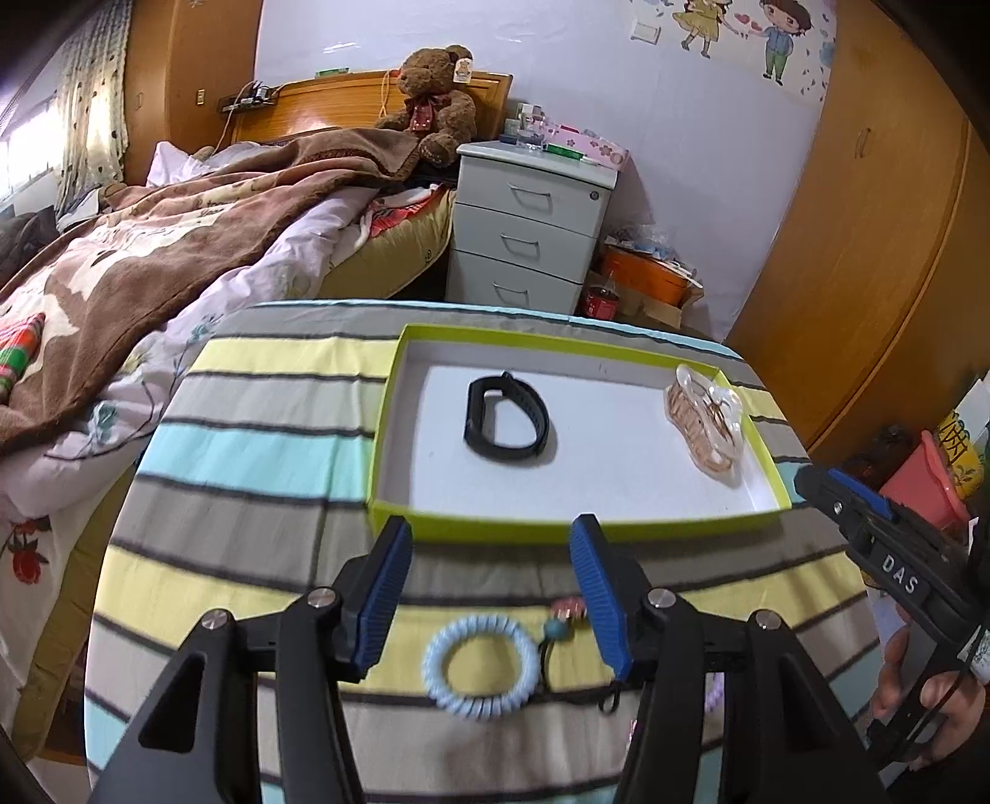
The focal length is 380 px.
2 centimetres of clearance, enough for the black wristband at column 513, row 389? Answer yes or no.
No
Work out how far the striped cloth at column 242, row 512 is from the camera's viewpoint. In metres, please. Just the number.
0.18
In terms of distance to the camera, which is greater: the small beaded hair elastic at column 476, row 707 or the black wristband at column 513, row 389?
black wristband
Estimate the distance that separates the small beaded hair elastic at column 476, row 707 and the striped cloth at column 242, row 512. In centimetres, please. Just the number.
16
